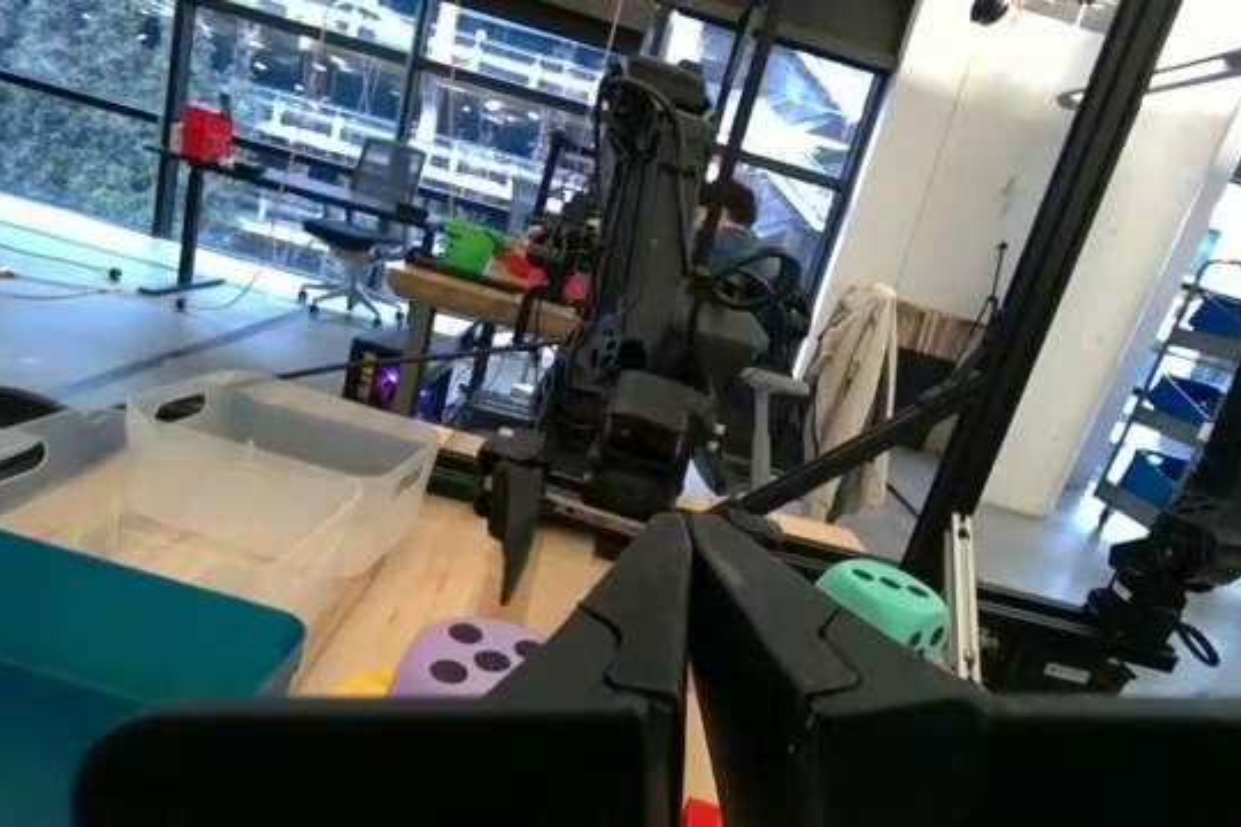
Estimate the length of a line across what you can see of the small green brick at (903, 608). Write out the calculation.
True size ~ 9.2 cm
Edges: (839, 566), (946, 637)
Apparent size = sqrt((946 - 839)**2 + (637 - 566)**2) = 128 px
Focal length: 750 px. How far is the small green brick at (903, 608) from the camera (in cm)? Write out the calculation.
Distance from the camera = focal length * true size / apparent size = 750 * 9.2 / 128 = 53.9 cm
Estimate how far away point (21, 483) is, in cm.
45.3
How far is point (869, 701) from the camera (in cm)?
5.7
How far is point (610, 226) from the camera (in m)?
0.61
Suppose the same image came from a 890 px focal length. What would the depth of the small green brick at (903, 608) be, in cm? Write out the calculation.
Distance from the camera = focal length * true size / apparent size = 890 * 9.2 / 128 = 64.0 cm
